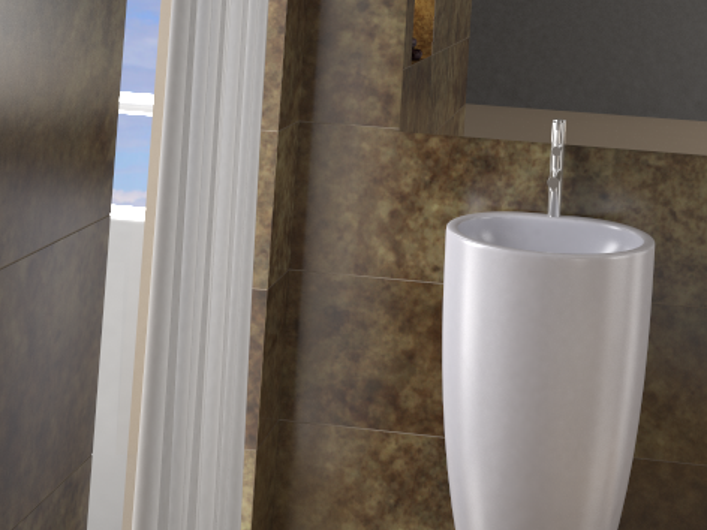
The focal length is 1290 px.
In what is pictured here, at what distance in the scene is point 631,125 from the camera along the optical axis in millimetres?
3064

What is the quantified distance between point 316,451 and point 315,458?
18mm

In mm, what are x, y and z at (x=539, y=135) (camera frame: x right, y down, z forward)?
(441, -294, 3111)

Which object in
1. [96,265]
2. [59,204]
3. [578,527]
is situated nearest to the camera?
[59,204]

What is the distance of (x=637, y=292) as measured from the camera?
2.81 m

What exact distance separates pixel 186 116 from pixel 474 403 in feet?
3.29

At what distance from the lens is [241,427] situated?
2790 mm

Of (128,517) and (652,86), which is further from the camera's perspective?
(128,517)

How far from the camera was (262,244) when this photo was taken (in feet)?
10.2

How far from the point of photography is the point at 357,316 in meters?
3.30

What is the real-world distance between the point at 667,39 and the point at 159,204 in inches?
54.3

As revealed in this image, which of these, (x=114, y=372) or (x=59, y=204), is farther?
(x=114, y=372)

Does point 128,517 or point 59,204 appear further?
point 128,517

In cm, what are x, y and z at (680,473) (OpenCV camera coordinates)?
(76, 47, 323)

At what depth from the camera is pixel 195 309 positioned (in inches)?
94.6

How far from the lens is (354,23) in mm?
3150

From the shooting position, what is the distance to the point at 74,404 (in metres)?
2.05

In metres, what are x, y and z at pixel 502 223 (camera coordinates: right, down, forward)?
(0.35, -0.09, 3.11)

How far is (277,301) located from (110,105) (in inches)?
50.4

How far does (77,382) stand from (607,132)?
1.50 meters

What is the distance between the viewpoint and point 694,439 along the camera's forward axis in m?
3.20

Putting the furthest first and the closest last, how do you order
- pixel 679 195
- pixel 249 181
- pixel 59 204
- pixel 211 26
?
pixel 679 195 → pixel 249 181 → pixel 211 26 → pixel 59 204

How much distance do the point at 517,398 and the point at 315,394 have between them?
694 millimetres
